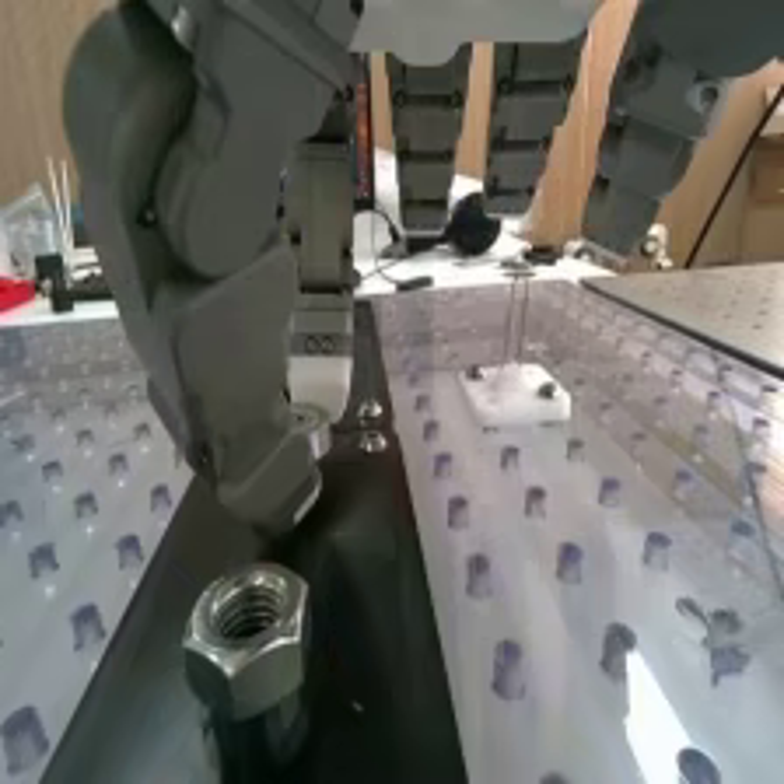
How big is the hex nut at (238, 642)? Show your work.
Actual span ≈ 1.9 cm
Endpoints: (183, 642), (306, 642)
Span in the image = 306 - 183 = 123 px
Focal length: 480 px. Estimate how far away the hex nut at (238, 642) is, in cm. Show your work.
Depth = focal length × actual span / span in the image = 480 × 1.9 / 123 = 7.4 cm
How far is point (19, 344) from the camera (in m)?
0.334
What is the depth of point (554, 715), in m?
0.090
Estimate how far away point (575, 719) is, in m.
0.089
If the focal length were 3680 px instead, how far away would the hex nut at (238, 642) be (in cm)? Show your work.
Depth = focal length × actual span / span in the image = 3680 × 1.9 / 123 = 56.8 cm
